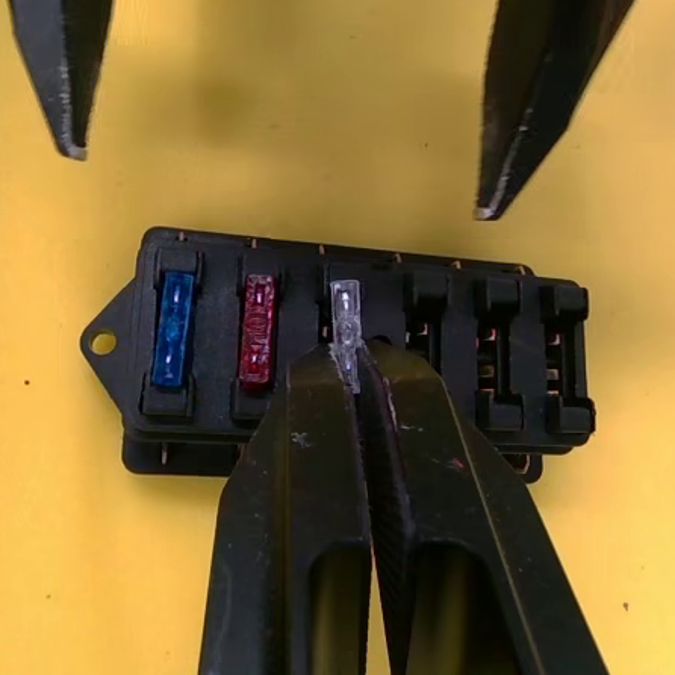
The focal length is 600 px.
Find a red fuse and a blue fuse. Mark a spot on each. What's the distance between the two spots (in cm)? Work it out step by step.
Red fuse: at (258, 330), depth ≈ 11.4 cm
Blue fuse: at (170, 330), depth ≈ 11.2 cm
Gap in the image plane ≈ 1.6 cm
Depth gap = 11.4 - 11.2 = 0.2 cm
Total distance = sqrt(gap in the image plane^2 + depth gap^2) = sqrt(1.6^2 + 0.2^2) = 1.6 cm
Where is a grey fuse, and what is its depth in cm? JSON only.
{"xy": [344, 312], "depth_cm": 10.8}
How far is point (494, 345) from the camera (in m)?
0.128
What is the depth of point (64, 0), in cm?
8.1
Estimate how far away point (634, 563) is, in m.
0.144
